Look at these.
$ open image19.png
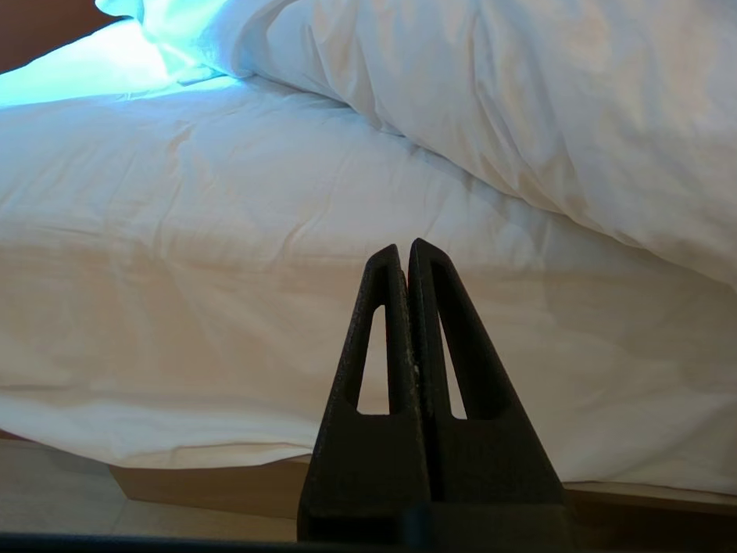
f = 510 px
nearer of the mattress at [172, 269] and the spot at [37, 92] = mattress at [172, 269]
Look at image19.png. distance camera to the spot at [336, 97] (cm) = 48.6
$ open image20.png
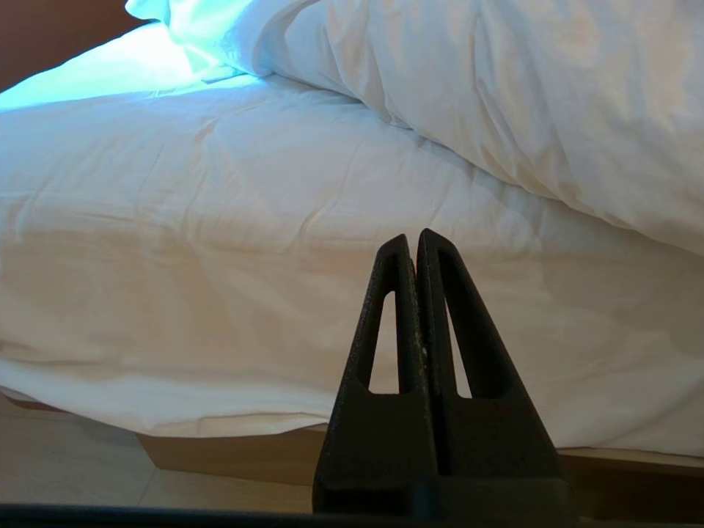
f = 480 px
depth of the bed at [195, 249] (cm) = 42.2
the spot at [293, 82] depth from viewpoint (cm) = 56.1
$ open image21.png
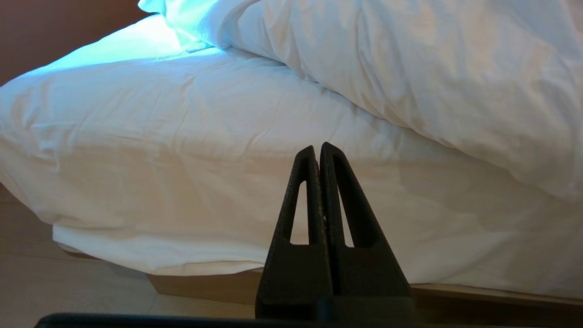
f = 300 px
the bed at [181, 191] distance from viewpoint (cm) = 44.4
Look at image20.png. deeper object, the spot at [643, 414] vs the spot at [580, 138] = spot at [643, 414]
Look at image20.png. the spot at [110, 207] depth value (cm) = 43.3
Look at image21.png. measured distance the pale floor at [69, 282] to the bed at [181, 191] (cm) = 66.6
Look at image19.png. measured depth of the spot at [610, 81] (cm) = 28.5
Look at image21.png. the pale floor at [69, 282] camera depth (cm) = 82.7
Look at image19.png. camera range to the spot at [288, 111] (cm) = 49.2
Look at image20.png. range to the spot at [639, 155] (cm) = 26.7
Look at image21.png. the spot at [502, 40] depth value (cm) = 28.1
